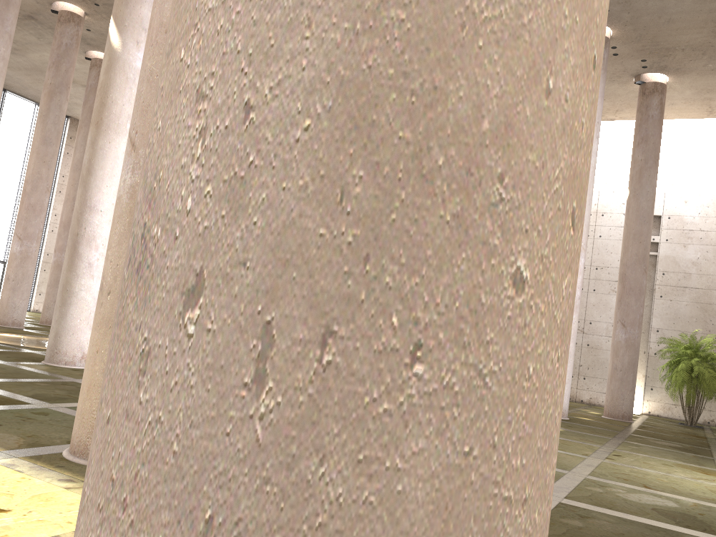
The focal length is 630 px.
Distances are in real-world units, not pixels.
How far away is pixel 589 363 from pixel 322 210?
25032mm

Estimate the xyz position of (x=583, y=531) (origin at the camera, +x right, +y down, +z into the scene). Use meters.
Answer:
(1.95, 2.28, 5.47)

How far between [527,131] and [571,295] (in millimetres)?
284

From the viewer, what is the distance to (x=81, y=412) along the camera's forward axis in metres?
5.43

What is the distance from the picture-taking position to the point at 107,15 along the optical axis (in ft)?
68.8

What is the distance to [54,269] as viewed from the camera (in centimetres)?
2351

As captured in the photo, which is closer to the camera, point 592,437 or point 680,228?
point 592,437

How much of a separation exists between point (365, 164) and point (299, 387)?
11.5 inches

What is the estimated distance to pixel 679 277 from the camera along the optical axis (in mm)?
22990

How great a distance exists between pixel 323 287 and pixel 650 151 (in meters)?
20.7

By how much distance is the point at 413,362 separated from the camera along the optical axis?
2.61 ft

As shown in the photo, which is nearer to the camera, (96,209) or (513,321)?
(513,321)

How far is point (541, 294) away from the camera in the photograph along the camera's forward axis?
90cm

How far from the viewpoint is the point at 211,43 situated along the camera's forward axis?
907mm

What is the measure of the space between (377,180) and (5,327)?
21652 millimetres

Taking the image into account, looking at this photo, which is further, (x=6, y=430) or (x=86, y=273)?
(x=86, y=273)

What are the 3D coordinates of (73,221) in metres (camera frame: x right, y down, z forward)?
(-5.39, -0.89, 12.04)

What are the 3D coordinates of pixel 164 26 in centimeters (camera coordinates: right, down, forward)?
(-174, -218, 571)

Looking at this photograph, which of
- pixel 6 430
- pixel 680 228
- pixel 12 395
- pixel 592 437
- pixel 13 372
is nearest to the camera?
pixel 6 430

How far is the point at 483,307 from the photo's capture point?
2.73 ft

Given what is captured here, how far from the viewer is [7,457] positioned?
5136mm

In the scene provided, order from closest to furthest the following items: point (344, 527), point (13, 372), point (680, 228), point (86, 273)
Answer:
1. point (344, 527)
2. point (13, 372)
3. point (86, 273)
4. point (680, 228)

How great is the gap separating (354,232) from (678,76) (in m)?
21.7
